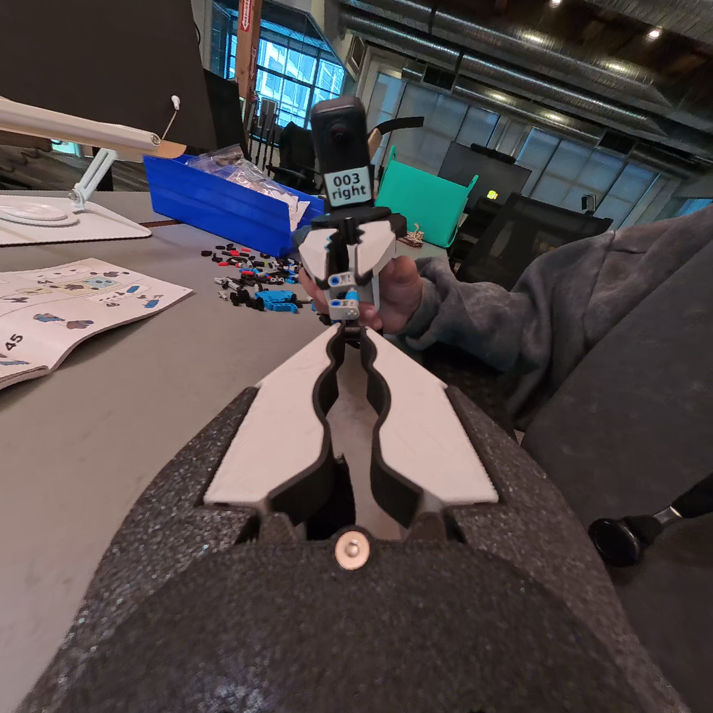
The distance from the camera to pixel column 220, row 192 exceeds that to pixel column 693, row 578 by 0.33 m.
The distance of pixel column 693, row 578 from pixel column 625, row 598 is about 0.04 m.
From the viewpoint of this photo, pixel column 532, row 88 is 4.37 m away.
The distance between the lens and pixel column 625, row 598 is 0.21 m.
